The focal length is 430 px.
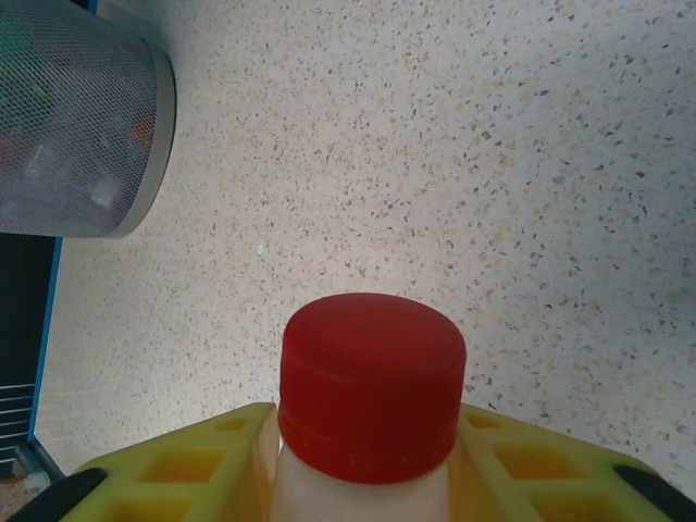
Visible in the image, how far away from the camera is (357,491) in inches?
2.46

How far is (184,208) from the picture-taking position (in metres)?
0.371

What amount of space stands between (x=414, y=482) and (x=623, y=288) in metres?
0.127

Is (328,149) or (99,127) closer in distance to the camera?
(328,149)

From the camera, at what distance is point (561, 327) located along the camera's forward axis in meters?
0.164

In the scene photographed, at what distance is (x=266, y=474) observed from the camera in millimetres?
82

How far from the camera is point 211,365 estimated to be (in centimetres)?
31.8

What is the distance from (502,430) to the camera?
7.5cm

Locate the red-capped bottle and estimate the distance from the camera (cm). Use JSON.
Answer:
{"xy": [372, 386], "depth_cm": 5.6}

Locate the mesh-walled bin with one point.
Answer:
(87,120)

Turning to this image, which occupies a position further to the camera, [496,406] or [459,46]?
[459,46]

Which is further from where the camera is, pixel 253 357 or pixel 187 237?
pixel 187 237

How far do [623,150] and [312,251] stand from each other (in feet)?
0.542

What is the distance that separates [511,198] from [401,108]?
0.269 ft

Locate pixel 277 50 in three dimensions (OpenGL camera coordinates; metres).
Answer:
(-0.052, 0.155, -0.306)

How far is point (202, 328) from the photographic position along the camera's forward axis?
331 millimetres

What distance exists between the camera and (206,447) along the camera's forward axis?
0.070 meters

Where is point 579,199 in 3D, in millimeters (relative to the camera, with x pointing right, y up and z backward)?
(89, 26, -165)

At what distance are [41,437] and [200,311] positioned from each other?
0.420m
